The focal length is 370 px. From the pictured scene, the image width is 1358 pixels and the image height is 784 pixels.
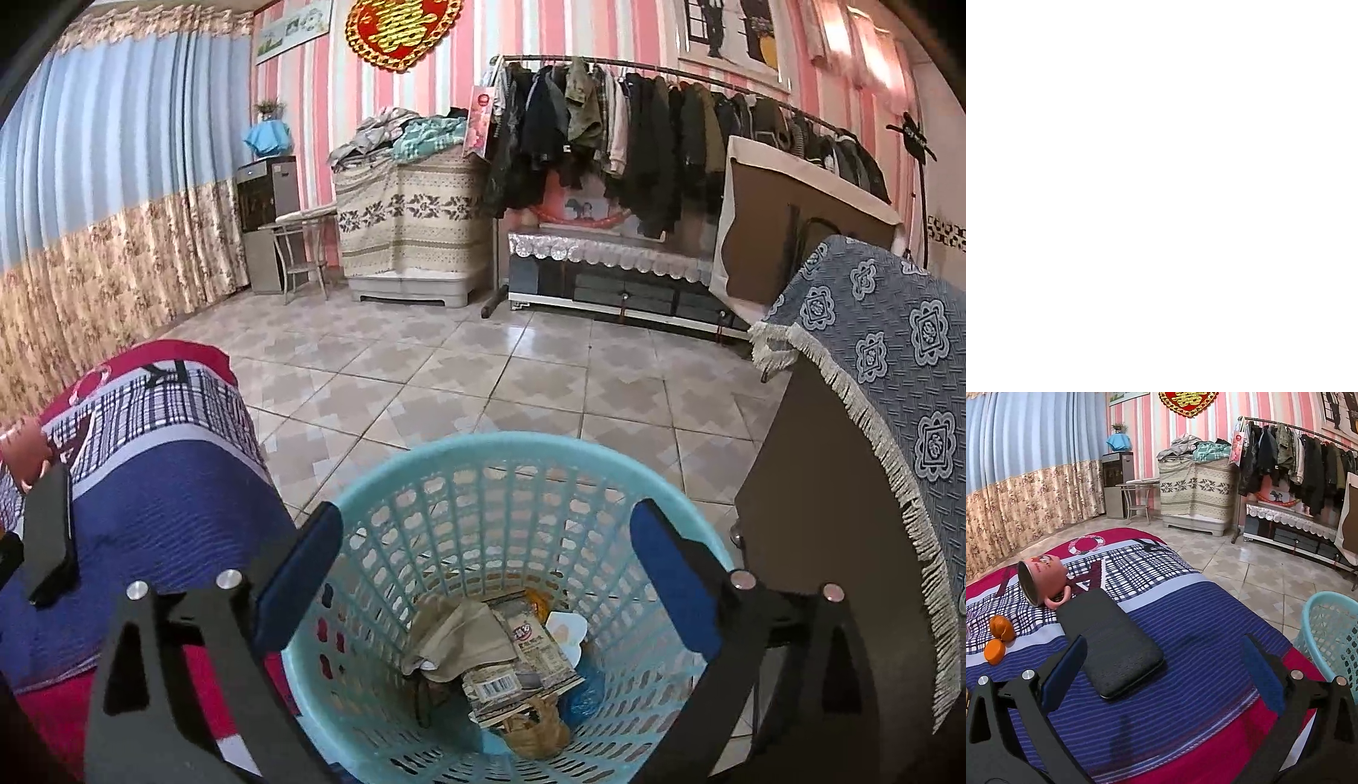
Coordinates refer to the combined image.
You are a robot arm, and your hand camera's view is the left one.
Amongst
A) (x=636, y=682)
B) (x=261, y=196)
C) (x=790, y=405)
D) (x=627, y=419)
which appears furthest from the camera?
(x=261, y=196)

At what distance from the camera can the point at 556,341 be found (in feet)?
5.117

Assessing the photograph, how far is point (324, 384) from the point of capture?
1.280 meters

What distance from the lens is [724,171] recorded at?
108.9 centimetres

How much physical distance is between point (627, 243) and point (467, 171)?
33.48 inches

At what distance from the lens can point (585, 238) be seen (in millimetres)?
1657

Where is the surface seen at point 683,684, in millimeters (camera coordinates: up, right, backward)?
(-166, 115, -141)

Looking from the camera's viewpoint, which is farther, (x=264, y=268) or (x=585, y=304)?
(x=264, y=268)

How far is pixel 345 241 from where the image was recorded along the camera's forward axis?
5.990 feet

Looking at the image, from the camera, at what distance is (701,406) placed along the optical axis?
3.792 feet

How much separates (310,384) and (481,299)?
42.78 inches

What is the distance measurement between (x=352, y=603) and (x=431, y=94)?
242.5cm

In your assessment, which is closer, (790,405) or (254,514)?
(254,514)

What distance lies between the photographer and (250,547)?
0.619 ft

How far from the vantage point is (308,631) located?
14.5 cm

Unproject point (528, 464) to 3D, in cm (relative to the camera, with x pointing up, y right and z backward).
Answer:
(-5.1, 3.2, -26.8)

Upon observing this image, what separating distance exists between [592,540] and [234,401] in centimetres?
44.2

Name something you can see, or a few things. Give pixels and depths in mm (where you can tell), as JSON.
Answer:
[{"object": "light blue basket", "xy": [514, 482], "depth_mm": 275}, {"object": "fringed blue cloth", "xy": [877, 362]}, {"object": "wad", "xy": [460, 633], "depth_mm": 258}]
